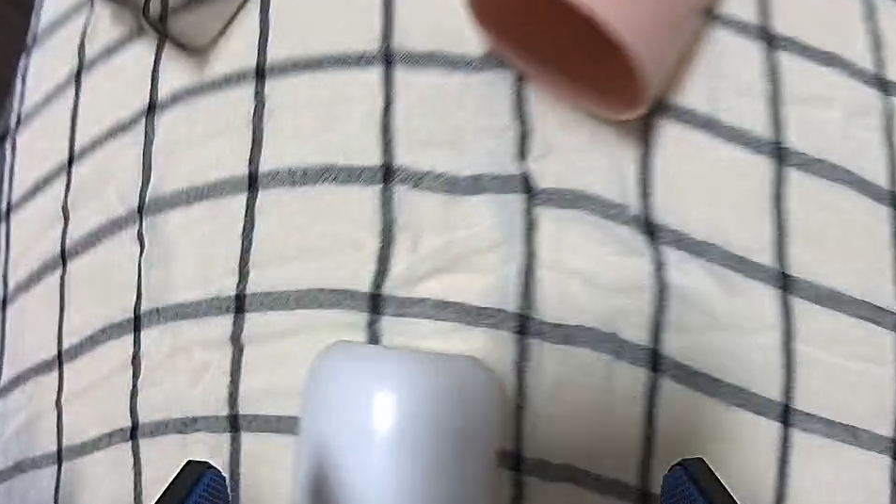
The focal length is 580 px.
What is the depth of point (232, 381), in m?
0.23
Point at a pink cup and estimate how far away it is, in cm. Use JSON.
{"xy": [594, 1], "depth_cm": 14.3}
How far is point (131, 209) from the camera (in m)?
0.25
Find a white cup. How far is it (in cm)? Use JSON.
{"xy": [395, 464], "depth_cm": 15.9}
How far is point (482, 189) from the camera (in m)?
0.22
